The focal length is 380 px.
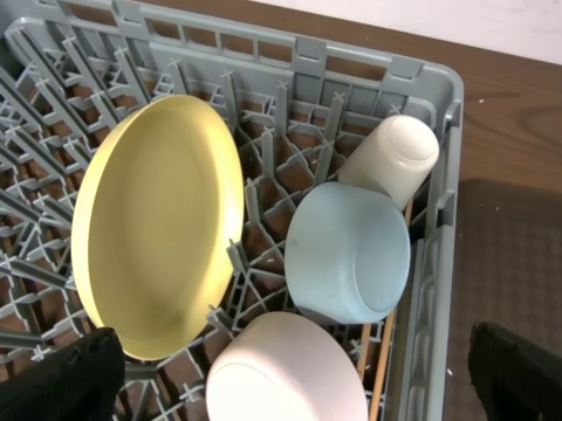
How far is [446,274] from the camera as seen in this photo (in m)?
0.28

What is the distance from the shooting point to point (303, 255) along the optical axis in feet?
0.89

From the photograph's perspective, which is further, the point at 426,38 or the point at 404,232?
the point at 426,38

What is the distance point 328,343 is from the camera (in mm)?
252

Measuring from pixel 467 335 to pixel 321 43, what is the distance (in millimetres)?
313

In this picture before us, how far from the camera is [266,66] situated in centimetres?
40.7

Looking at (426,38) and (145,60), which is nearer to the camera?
(145,60)

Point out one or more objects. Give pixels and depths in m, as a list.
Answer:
- light blue bowl [348, 253]: 0.258 m
- small white cup [395, 158]: 0.314 m
- yellow plate [155, 222]: 0.278 m
- white bowl [283, 374]: 0.232 m

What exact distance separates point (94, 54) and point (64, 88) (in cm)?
5.4

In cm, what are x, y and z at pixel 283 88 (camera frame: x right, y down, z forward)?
(0.3, -12.2, 38.1)

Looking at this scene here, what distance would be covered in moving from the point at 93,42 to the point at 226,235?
0.956ft

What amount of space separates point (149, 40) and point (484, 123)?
0.40 m

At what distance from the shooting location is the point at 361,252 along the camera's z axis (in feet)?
0.86

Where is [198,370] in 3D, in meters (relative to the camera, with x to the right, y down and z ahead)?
(-0.072, 0.139, 0.332)

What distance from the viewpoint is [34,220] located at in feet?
1.24

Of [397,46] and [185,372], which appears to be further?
[397,46]

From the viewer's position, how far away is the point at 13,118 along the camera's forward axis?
432 mm

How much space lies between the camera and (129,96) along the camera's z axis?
449 millimetres
